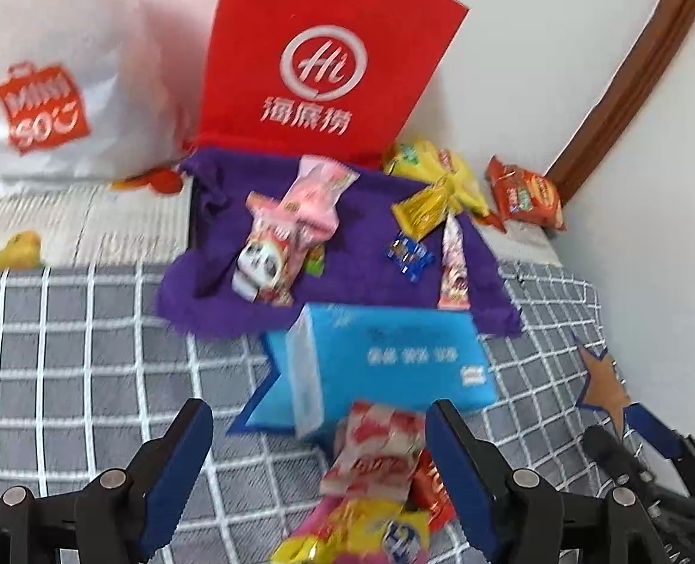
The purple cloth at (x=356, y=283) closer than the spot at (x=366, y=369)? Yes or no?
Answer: no
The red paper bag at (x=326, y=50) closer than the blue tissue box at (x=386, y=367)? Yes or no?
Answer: no
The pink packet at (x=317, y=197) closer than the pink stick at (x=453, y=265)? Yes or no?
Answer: yes
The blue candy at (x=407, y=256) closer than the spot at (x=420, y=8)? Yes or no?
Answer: no
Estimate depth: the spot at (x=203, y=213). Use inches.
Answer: 12.8in
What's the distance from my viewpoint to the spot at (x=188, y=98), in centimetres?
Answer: 39.7cm
